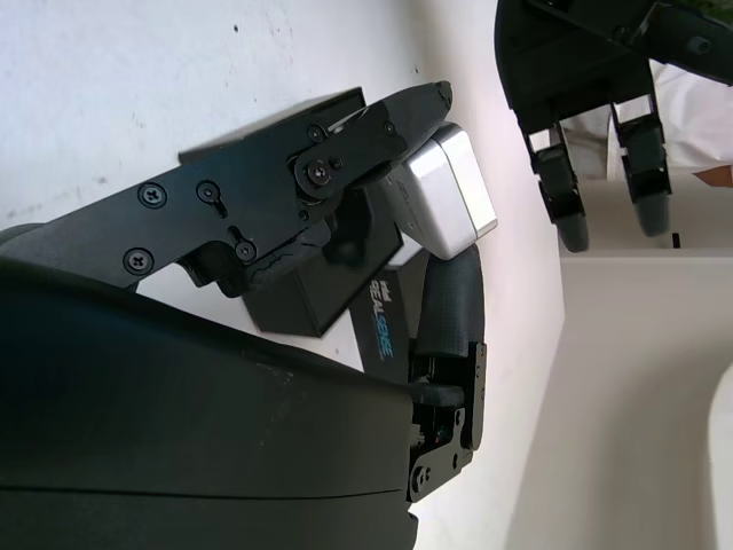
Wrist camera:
**Answer this for the image: pixel (x=704, y=343) closer to the camera than pixel (x=46, y=177)?**
Nope.

**Could you estimate how far pixel (x=6, y=125) is from the camera (m)?**
~0.125 metres.

**From the camera's viewpoint, is pixel (x=616, y=477) closer in than pixel (x=83, y=78)?**
Nope.

**Pixel (x=416, y=37) further away than pixel (x=514, y=391)?**
Nope.

**How far do you reckon pixel (x=514, y=391) is from pixel (x=6, y=125) (m)?**
~0.607 metres.

**Estimate how far pixel (x=46, y=177) lies from pixel (x=704, y=343) in the physical scene. [m]**
~1.001 metres.

